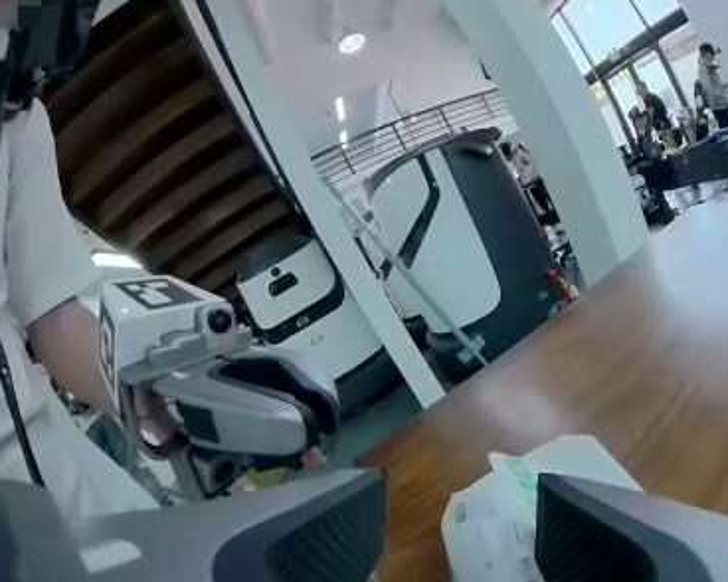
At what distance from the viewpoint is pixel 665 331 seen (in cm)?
21.7

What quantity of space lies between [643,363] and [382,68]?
7.934 m

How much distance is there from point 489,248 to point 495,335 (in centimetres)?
39.9

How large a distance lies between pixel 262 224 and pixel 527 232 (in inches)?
83.35

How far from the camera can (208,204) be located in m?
2.351

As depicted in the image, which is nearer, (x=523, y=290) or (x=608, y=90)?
(x=523, y=290)

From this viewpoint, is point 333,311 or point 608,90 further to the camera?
point 608,90

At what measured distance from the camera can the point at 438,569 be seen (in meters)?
0.163

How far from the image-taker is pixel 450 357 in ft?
4.631

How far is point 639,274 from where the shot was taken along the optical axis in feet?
1.205

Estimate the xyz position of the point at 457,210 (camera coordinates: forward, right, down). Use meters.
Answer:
(1.245, 0.393, -0.358)

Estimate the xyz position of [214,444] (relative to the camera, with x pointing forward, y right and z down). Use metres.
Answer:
(0.140, -0.079, 0.073)

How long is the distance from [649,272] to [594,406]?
0.331 meters

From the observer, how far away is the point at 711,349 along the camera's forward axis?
0.152m

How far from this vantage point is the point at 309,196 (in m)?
1.015

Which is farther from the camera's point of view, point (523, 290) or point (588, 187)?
point (523, 290)

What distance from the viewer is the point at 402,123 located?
6.655 meters

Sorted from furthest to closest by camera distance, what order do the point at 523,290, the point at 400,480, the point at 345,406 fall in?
the point at 345,406
the point at 523,290
the point at 400,480

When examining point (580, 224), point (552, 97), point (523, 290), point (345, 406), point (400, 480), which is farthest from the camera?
point (345, 406)

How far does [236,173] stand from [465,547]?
246.7 centimetres

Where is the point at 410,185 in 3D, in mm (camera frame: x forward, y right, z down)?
(1283, 187, -465)

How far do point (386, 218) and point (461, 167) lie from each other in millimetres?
408

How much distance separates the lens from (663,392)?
0.160 meters
